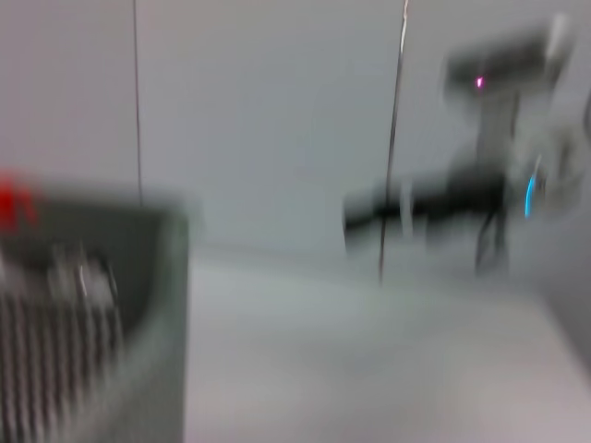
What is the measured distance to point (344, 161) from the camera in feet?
2.696

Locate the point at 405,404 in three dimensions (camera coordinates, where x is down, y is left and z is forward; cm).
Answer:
(17.0, -11.0, 53.7)

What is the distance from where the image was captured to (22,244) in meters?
0.357

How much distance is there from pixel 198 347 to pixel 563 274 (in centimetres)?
51.6

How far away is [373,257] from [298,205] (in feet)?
0.448

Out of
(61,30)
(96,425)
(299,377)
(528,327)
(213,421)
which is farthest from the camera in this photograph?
(61,30)

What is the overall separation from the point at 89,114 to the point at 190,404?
1.747ft

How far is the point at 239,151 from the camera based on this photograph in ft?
2.798

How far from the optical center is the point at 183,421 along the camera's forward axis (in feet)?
1.028

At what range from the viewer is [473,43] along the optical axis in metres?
0.749

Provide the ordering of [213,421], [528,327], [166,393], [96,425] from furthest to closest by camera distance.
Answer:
[528,327]
[213,421]
[166,393]
[96,425]

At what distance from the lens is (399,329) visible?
704mm

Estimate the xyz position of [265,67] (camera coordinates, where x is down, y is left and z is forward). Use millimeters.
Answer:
(-229, 35, 816)

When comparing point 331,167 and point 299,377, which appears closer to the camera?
point 299,377

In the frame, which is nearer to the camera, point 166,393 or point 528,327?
point 166,393

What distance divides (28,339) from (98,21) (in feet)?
1.993

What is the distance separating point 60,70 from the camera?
864mm

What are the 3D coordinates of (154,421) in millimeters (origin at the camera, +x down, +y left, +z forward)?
(92, 63, 266)

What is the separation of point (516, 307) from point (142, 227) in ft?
2.074

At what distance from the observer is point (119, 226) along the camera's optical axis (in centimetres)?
33.7

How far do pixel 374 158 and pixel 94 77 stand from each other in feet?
1.433

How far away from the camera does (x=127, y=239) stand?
0.337m

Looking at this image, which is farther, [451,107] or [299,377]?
[451,107]
